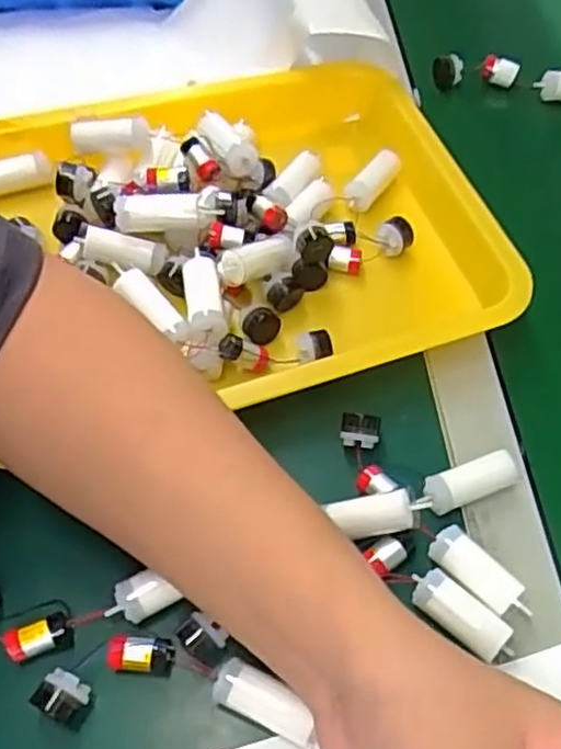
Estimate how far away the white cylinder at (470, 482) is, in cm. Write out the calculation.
Edge pixels: (424, 498), (515, 463)
True size ≈ 5.2 cm
Size in pixels = √((515 − 424)² + (498 − 463)²) = 97 px
Focal length ≈ 720 px
Distance from the camera = focal length × true size ÷ size in pixels = 720 × 5.2 ÷ 97 = 38.6 cm
